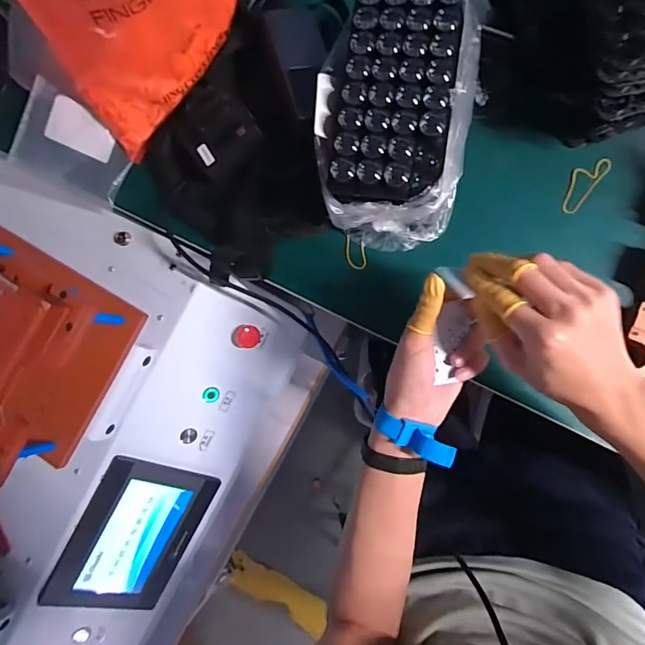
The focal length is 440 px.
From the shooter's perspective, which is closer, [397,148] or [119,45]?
[397,148]

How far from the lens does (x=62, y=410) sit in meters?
0.449

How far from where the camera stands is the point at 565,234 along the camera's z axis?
0.448 meters

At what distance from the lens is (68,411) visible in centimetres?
45.6

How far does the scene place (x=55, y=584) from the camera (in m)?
0.519

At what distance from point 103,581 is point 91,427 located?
0.211 meters

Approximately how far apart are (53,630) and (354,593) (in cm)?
39.8

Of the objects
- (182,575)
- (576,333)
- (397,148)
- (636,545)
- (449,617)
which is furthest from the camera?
(182,575)

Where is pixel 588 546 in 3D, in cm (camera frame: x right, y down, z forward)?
(30.4, 25.6, 50.5)

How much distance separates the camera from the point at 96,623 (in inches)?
22.32

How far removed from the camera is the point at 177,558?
0.587 meters

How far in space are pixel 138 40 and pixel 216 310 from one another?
0.970 feet

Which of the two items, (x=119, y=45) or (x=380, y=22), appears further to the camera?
(x=119, y=45)

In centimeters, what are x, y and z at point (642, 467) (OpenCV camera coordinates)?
(23.3, 10.6, 32.3)

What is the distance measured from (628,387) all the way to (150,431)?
1.612ft

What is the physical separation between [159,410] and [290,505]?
0.651m

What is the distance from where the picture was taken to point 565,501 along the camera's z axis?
52.1cm

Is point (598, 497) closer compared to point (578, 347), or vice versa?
point (578, 347)

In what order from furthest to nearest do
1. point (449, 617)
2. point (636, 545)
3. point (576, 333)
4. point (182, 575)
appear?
point (182, 575) → point (636, 545) → point (449, 617) → point (576, 333)

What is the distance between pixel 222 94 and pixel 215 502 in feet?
1.648

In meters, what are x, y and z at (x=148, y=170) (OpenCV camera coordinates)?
(-0.204, -0.179, 0.520)

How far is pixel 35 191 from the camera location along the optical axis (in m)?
0.535

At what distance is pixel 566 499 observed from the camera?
521mm
